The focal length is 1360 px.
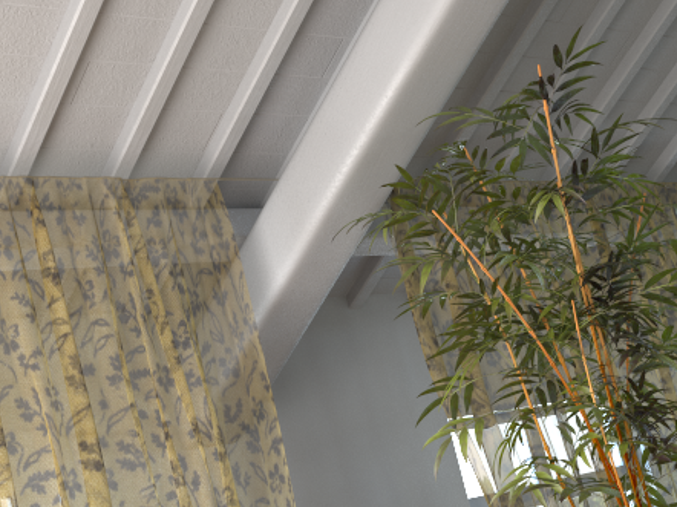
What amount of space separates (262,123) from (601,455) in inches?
76.6

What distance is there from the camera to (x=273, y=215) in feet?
17.8

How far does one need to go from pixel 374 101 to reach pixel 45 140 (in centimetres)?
122

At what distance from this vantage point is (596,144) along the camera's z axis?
458cm

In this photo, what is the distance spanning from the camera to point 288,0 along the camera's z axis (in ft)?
16.6

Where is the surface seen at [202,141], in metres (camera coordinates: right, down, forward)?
(-0.54, -0.45, 5.46)

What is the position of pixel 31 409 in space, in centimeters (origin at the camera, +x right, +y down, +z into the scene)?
(-235, 119, 1058)

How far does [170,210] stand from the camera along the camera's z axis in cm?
1060

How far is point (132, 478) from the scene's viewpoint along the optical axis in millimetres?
10269

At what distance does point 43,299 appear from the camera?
10811mm

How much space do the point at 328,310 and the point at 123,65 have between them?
7.14ft

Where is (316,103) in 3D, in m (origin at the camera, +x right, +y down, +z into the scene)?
(-0.09, -0.62, 5.63)

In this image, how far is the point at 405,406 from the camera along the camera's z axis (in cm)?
684

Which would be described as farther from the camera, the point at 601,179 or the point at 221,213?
the point at 221,213

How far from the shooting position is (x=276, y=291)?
5453 mm

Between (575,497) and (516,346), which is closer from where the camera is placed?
(516,346)

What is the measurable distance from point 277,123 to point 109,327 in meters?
5.39

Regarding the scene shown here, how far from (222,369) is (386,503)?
387 cm

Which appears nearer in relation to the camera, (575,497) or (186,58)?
(186,58)

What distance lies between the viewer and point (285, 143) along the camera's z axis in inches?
225

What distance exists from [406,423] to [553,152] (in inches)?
96.8

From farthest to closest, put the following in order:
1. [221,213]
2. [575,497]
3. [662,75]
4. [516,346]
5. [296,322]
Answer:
[221,213]
[575,497]
[662,75]
[296,322]
[516,346]

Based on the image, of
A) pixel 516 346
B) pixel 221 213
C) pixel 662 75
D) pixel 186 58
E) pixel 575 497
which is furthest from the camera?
pixel 221 213
